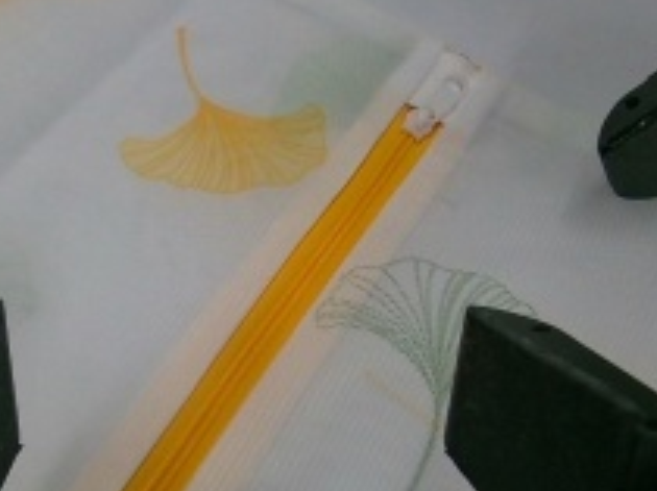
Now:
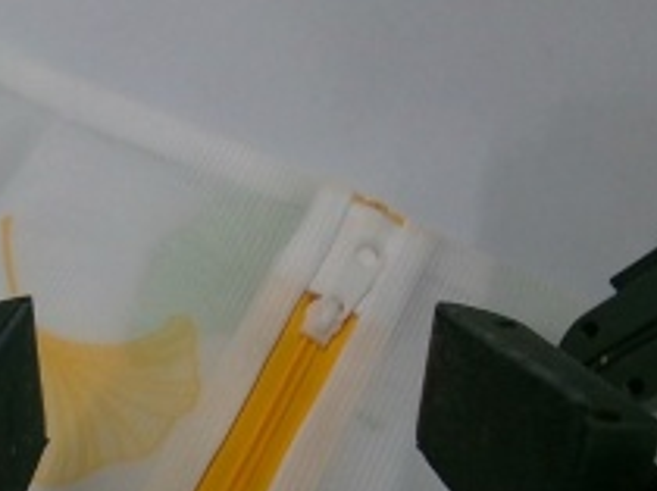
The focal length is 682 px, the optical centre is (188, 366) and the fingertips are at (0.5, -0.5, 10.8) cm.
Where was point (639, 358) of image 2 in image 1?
out of view
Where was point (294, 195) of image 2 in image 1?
[400, 45]
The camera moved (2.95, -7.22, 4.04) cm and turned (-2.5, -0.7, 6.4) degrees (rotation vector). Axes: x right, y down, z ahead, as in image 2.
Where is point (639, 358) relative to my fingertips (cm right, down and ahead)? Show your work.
Same point in image 1: out of view, so can't triangulate
Depth ≈ 11.9 cm
Right of the camera = (x − centre x) × depth / focal length = (639 − 188) × 11.9 / 682 = 7.9 cm
Down from the camera = (y − centre y) × depth / focal length = (358 − 366) × 11.9 / 682 = -0.1 cm
Offset = (right, down, depth) − fingertips = (7.9, -0.1, 11.9) − (0.5, -0.5, 10.8) = (7.4, 0.4, 1.1) cm
Is that point where the fingertips would close? no
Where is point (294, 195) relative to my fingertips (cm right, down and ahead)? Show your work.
Same point in image 1: (400, 45)
Lens distortion: small
Corrected for the turn = (400, 45) rotated by (2.5, 0.7, -6.4) degrees = (374, -16)
Disparity in y = -16 − 195 = -211 px
Pixels from centre = -16 − 366 = -382 px
Depth = (focal length × move down − pixels from centre × move ahead) / disparity = (682 × (-7.22) − (-382) × 4.04) / (-211) = (-4924.04 − (-1543.28)) / (-211) = -3380.76 / (-211) = 16.0 cm
Right of the camera = (x − centre x) × depth / focal length = (294 − 188) × 16.0 / 682 = 2.5 cm
Down from the camera = (y − centre y) × depth / focal length = (195 − 366) × 16.0 / 682 = -4.0 cm
Offset = (right, down, depth) − fingertips = (2.5, -4.0, 16.0) − (0.5, -0.5, 10.8) = (2.0, -3.5, 5.2) cm
Is that point where the fingertips would close? no
